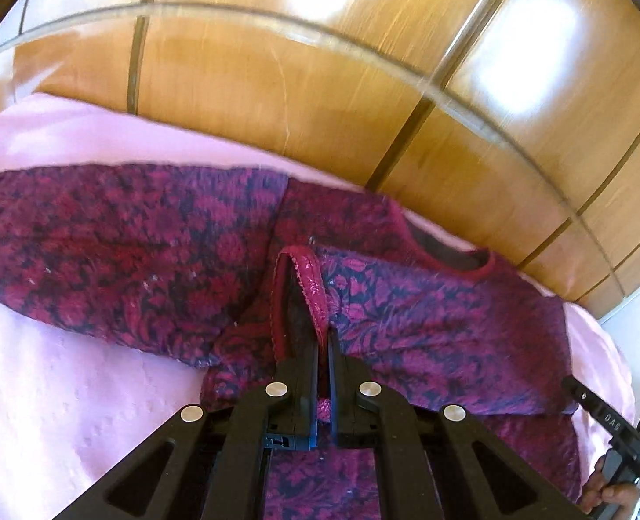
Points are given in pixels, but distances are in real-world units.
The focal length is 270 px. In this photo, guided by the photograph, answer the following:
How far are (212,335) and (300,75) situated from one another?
0.323 metres

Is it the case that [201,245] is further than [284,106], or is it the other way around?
[284,106]

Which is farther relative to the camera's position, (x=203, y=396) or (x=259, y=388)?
(x=203, y=396)

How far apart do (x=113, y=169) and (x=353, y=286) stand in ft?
0.680

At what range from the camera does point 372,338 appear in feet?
0.501

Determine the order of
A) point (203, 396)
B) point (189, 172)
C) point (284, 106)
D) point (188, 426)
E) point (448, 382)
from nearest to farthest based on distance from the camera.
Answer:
point (188, 426) → point (203, 396) → point (448, 382) → point (189, 172) → point (284, 106)

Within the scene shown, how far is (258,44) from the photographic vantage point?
0.256 m

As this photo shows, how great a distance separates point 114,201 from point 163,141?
0.139 metres

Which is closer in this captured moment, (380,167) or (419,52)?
(419,52)

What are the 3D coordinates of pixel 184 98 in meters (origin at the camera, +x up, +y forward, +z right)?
(0.235, 0.304, -0.195)

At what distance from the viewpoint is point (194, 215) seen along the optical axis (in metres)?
0.165

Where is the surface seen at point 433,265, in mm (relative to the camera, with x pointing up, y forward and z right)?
(-4, 241, 107)

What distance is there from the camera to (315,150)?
36.9 cm

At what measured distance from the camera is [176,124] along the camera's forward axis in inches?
13.01

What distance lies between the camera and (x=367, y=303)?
0.506ft

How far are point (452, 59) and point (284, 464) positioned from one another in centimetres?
42.6

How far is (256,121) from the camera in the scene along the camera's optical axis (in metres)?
0.338

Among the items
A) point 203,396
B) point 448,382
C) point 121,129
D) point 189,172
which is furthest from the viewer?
point 121,129

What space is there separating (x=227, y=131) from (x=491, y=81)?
38.3 centimetres

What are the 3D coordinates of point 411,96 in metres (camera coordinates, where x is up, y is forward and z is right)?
(0.219, 0.299, 0.120)

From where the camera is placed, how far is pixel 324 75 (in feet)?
0.950

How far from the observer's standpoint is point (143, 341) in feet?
0.356

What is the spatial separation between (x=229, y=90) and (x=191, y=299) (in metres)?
0.312
